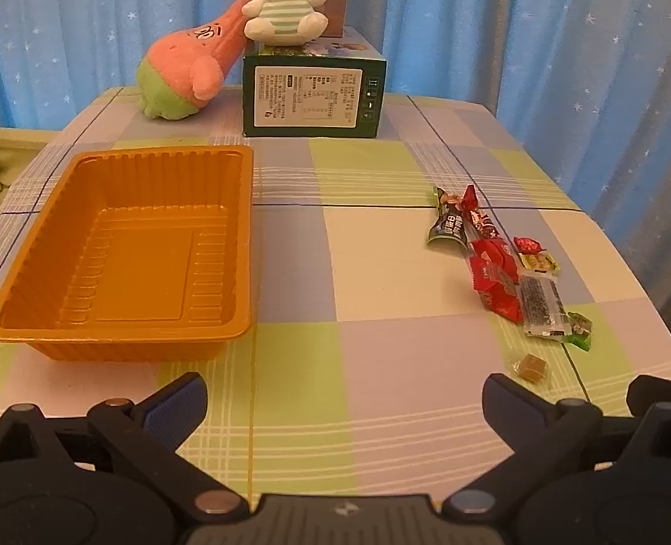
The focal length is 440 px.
How far back from the lens is pixel (90, 345) in m?
about 0.285 m
Camera-to-pixel (198, 10) range in m?
about 0.845 m
Does pixel (84, 59) appear deeper in the image than pixel (149, 243)? Answer yes or no.
yes
